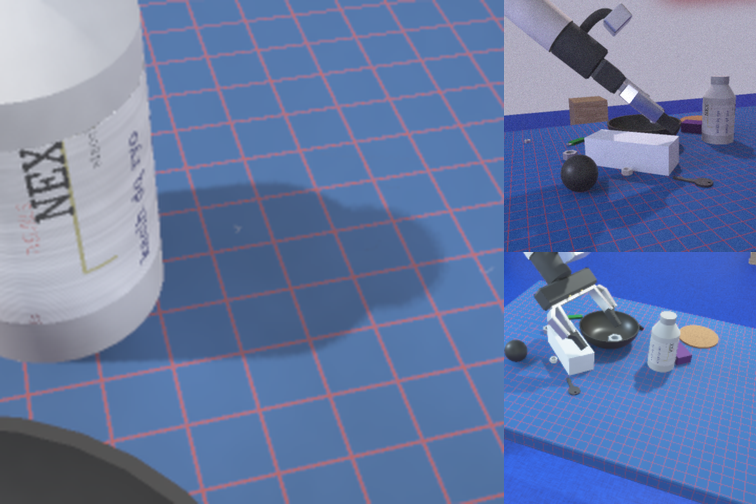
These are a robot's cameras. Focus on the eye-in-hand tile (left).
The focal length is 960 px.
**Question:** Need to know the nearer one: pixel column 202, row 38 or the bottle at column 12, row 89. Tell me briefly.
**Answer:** The bottle at column 12, row 89 sits closer.

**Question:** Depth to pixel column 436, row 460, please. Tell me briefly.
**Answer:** Roughly 8.4 inches.

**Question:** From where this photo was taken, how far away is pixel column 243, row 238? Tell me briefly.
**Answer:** That's 10.2 inches.

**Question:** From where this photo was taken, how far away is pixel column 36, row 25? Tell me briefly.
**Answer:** Around 6.8 inches.

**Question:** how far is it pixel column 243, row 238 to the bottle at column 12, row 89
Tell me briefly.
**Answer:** Looks like 3.8 inches.

